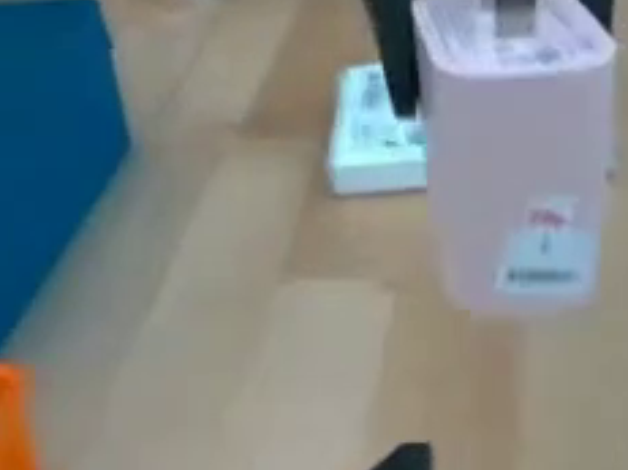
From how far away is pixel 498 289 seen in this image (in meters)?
0.151

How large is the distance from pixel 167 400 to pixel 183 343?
27 mm

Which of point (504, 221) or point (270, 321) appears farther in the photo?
point (270, 321)

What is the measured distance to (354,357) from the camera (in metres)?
0.304

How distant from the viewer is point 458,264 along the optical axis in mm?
152

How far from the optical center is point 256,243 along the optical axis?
367 mm

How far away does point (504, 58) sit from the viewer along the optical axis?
0.138 metres

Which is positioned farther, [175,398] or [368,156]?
[368,156]

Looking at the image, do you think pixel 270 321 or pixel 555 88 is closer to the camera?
pixel 555 88

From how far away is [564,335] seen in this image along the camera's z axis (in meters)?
0.293

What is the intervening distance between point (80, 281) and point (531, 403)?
0.192 m

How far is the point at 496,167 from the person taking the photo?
0.140m

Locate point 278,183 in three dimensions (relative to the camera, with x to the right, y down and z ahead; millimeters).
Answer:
(-14, -22, 398)

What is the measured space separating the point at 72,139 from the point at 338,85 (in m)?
0.138

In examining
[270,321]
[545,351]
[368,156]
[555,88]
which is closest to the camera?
[555,88]

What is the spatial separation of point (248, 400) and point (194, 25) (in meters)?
0.306

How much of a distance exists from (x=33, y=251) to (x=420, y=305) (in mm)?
154

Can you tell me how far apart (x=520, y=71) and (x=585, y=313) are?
0.607ft

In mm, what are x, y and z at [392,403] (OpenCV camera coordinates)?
(26, 55, 284)

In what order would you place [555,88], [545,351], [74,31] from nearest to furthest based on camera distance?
1. [555,88]
2. [545,351]
3. [74,31]

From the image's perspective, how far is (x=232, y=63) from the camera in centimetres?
49.7

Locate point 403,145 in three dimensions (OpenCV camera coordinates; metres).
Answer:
(0.039, -0.037, 0.375)

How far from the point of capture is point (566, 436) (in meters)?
0.259
